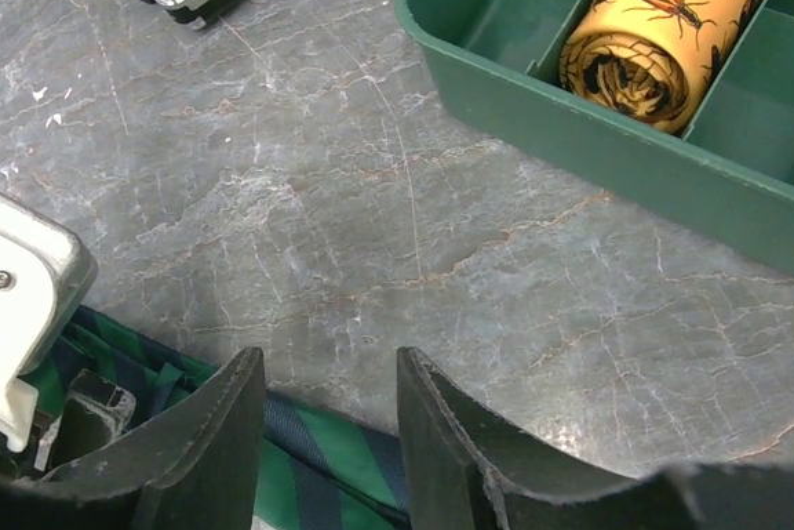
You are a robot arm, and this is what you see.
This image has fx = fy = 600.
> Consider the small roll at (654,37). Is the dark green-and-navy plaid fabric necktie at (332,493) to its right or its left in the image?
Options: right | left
left
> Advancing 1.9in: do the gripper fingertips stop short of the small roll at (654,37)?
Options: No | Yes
Yes
